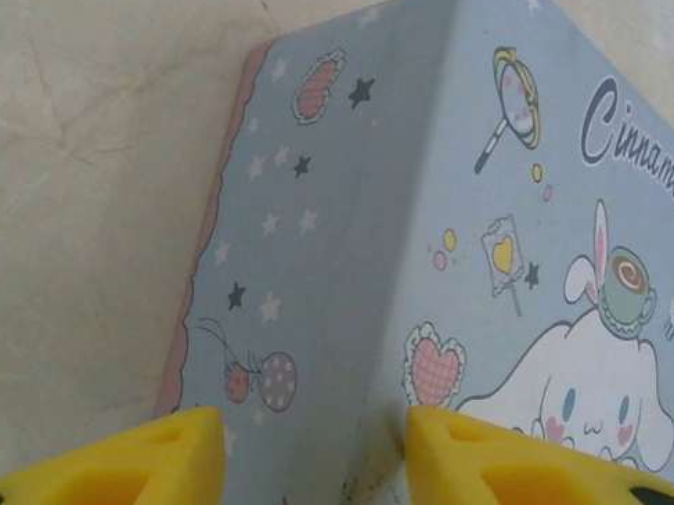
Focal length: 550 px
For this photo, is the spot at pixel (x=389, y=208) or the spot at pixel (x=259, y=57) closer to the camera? the spot at pixel (x=389, y=208)
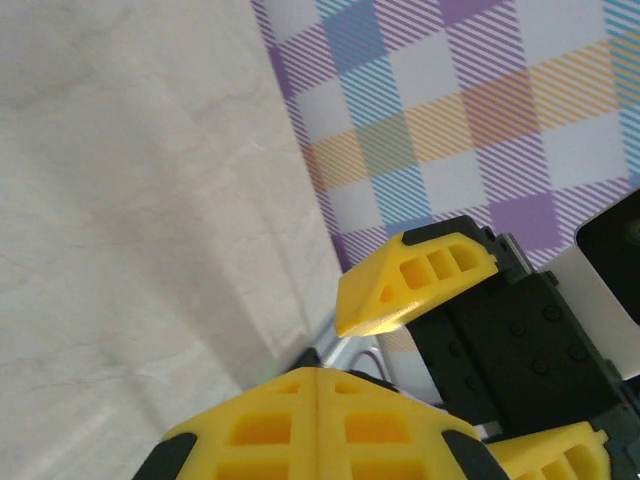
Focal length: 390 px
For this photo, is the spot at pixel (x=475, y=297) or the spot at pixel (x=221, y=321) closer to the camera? the spot at pixel (x=475, y=297)
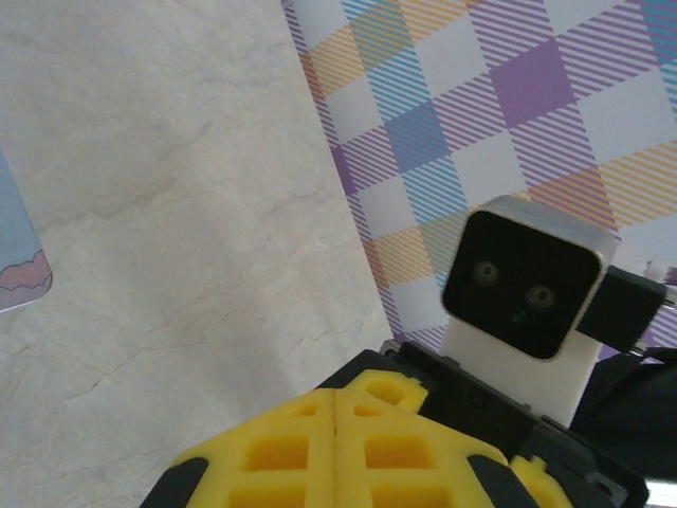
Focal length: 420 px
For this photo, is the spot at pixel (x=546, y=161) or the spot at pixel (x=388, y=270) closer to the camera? the spot at pixel (x=546, y=161)
